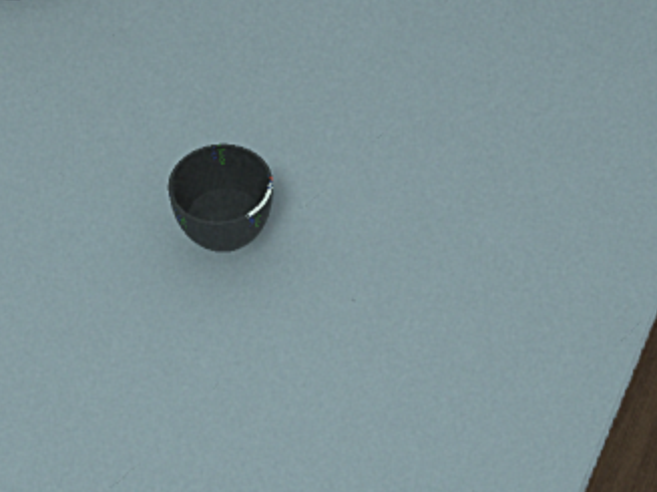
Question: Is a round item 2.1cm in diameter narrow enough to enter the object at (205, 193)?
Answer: Yes

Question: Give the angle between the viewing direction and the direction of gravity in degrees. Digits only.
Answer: 36

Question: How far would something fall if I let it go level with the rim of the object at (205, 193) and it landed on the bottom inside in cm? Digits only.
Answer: 2.6

